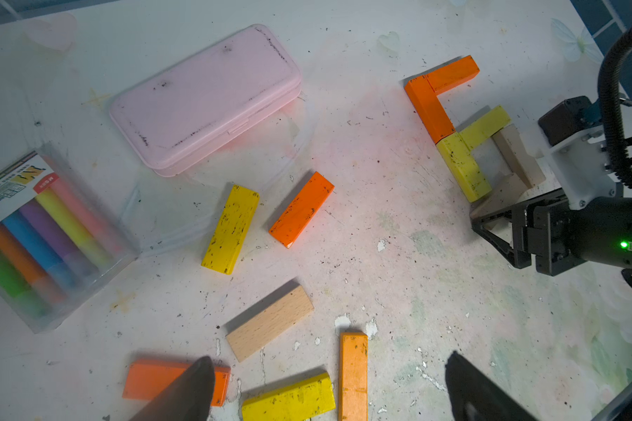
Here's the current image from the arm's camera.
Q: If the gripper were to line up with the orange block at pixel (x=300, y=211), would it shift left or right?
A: Left.
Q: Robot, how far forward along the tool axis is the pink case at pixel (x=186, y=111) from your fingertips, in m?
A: 0.212 metres.
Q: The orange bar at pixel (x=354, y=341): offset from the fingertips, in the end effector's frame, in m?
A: 0.026 metres to the right / 0.132 metres down / 0.112 metres forward.
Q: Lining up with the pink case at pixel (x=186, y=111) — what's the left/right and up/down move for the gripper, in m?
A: 0.152 metres to the left / 0.075 metres up.
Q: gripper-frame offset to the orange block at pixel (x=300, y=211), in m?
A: 0.033 metres to the left / 0.021 metres down / 0.184 metres forward.
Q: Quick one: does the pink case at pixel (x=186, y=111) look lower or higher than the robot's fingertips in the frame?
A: Higher.
